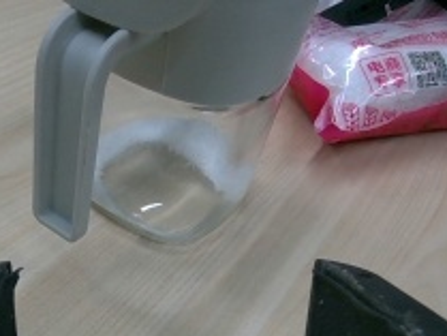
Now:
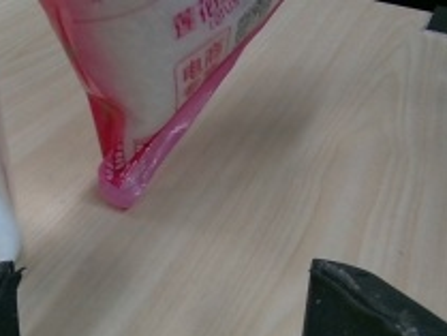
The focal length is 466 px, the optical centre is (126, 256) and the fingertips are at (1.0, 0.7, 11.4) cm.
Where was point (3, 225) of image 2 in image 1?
[221, 165]
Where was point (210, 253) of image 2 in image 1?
[371, 211]
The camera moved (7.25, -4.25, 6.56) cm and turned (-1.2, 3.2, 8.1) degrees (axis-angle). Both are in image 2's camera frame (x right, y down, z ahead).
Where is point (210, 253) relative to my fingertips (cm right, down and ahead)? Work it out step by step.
Same point in image 1: (371, 211)
Lens distortion: small
Corrected for the turn = (371, 211) rotated by (1.2, -3.2, -8.1) degrees = (330, 171)
Parallax in x = 330 - 210 = 120 px
Pixels from centre = 330 - 126 = 204 px
Depth = (focal length · move right - pixels from centre · move ahead) / parallax = (466 · 7.25 - 204 · 6.56) / 120 = (3378.5 - 1338.24) / 120 = 2040.26 / 120 = 17.0 cm
Right of the camera = (x - centre x) · depth / focal length = (210 - 126) · 17.0 / 466 = 3.1 cm
Down from the camera = (y - centre y) · depth / focal length = (253 - 256) · 17.0 / 466 = -0.1 cm
From the fingertips = (right, down, depth) - fingertips = (3.1, -0.1, 17.0) - (1.0, 0.7, 11.4) = (2.1, -0.8, 5.6) cm
If I closed now, would that point be between the fingertips? no
